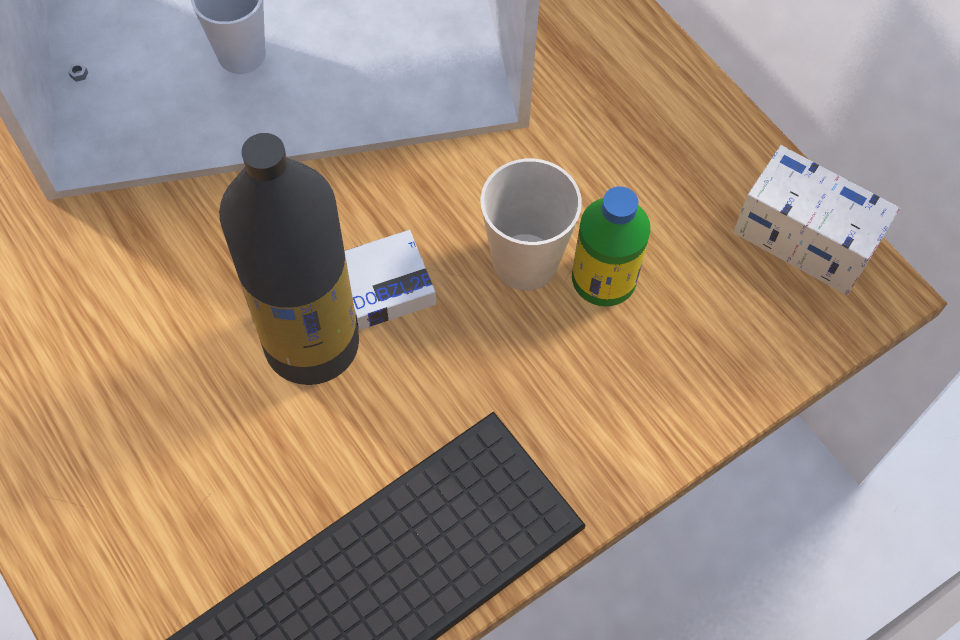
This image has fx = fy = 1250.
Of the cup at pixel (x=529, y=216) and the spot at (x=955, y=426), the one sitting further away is the spot at (x=955, y=426).
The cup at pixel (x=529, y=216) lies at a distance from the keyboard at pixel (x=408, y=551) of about 33.6 centimeters.
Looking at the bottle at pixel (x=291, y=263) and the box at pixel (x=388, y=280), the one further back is the box.
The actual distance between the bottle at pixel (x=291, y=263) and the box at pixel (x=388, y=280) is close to 22.5 centimeters.
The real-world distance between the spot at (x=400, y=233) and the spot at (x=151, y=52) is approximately 34.3 centimeters.
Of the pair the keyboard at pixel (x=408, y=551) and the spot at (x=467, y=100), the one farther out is the spot at (x=467, y=100).
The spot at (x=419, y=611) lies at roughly 102.5 centimeters from the camera.
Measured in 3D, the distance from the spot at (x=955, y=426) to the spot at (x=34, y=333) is 149.7 centimeters.
